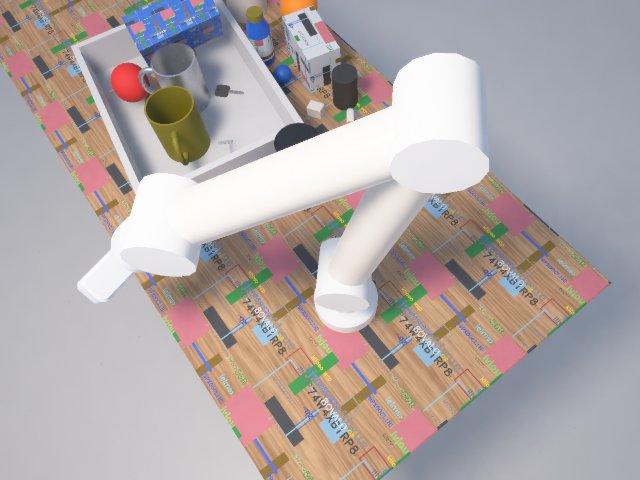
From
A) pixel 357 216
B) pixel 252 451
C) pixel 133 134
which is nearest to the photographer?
pixel 357 216

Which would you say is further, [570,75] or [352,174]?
[570,75]

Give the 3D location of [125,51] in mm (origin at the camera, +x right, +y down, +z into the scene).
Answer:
(-392, -380, 1058)

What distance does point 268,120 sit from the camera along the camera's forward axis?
0.99 metres

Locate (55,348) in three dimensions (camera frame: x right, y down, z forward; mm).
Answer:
(-739, 303, 1468)

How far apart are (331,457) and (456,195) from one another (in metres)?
0.47

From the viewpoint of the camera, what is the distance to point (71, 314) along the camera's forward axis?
1.51 meters

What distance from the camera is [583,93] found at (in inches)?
67.85

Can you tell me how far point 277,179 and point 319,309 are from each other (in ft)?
1.24

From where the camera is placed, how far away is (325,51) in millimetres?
945

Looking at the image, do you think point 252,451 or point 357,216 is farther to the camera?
point 252,451

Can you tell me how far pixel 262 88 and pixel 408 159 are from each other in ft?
2.26

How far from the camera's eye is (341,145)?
41.8 cm

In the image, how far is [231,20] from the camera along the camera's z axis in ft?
3.30

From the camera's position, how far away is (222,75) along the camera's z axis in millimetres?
1043

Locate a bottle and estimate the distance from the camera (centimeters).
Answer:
(260, 34), 97.6 centimeters

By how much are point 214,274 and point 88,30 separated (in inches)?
25.94

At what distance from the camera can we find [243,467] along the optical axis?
4.269 feet
